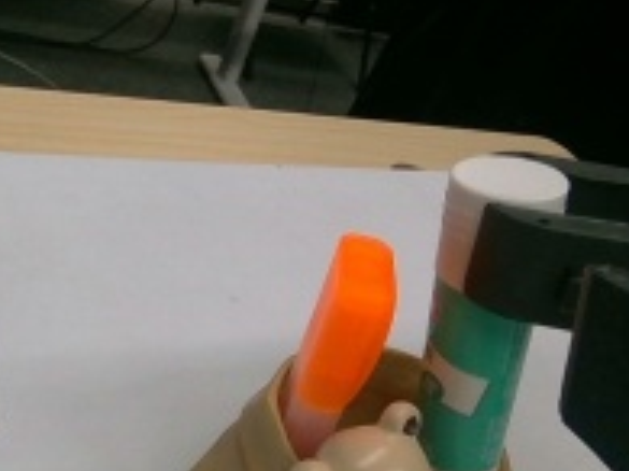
Taking depth into account, what's the distance between the spot at pixel x=8, y=50 and the spot at pixel x=75, y=24?
about 0.27 m
Which of the spot at pixel x=366, y=208 or the spot at pixel x=385, y=82 is the shorter distance from the camera?
the spot at pixel x=366, y=208
Give me the depth of the spot at pixel x=8, y=50.
about 1.61 m
